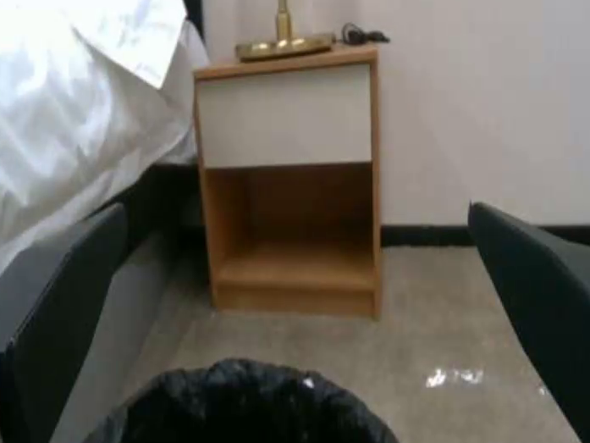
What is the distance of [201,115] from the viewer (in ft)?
2.874

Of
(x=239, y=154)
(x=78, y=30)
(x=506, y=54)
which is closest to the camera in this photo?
(x=78, y=30)

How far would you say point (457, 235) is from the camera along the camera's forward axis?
117.0 centimetres

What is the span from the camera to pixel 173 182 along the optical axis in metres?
1.018

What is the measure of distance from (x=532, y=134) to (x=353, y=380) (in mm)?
679

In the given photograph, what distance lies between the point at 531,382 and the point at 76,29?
0.866m

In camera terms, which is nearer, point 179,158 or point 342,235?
point 179,158

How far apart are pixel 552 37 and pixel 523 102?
0.400ft

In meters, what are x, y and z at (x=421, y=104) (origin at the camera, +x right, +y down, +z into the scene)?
(0.327, -0.229, 1.105)

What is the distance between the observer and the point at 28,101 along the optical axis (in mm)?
479

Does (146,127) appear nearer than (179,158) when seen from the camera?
Yes

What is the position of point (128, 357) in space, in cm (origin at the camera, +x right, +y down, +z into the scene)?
(-33.7, 20.6, 81.5)

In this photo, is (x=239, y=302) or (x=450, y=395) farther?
(x=239, y=302)

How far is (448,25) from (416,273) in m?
0.466

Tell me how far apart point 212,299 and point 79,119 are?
558 mm

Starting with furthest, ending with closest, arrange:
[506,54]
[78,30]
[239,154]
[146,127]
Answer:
1. [506,54]
2. [239,154]
3. [146,127]
4. [78,30]

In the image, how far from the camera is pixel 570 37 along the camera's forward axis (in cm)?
100.6

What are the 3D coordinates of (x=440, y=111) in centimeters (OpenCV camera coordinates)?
(37.3, -21.4, 110.2)

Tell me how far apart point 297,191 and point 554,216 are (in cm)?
66.4

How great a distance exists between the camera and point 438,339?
866mm

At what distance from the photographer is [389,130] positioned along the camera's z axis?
1.141 metres

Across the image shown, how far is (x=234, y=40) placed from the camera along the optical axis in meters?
1.149

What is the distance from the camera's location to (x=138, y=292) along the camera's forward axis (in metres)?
0.870
